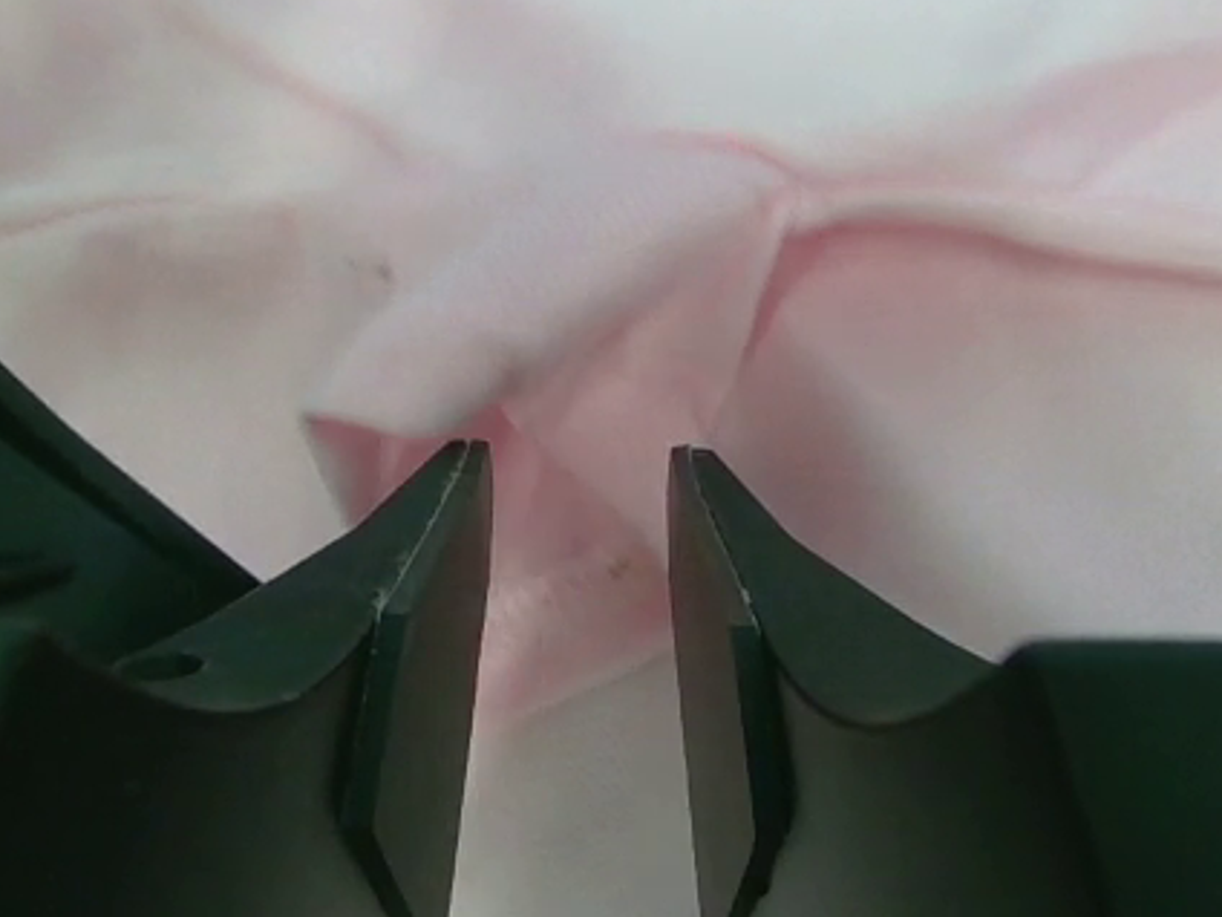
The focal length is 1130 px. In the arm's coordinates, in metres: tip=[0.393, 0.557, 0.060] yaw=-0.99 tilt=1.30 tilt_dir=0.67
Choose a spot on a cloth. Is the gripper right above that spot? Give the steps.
Cloth: at (969, 122)
Where the gripper would land: (628, 530)
Gap right in the image ≈ 0.058 m
Gap up in the image ≈ 0.063 m
Image right, in the arm's axes = (cos(yaw), sin(yaw)) = (cos(-0.99), sin(-0.99)) = (0.549, -0.836)
Image up, in the arm's axes = (-sin(yaw), cos(yaw)) = (0.836, 0.549)
Move = gap right × image right + gap up × image up = 0.058 × (0.549, -0.836) + 0.063 × (0.836, 0.549) = (0.085, -0.014) m
Goal = tip + move = (0.393, 0.557) + (0.085, -0.014) = (0.478, 0.543) m
Length of the move = √(0.085² + (-0.014)²) = 0.086 m
Lined up (within 0.02 m)? 0.086 ≥ 0.02, so no
